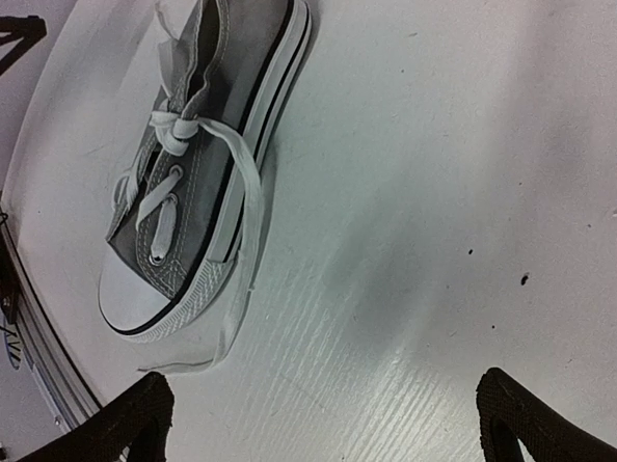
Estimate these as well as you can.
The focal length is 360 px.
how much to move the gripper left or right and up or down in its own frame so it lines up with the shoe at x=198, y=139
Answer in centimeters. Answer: The gripper should go 6.8 cm left and 4.3 cm up.
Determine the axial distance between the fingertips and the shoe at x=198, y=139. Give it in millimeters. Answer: About 116 mm.
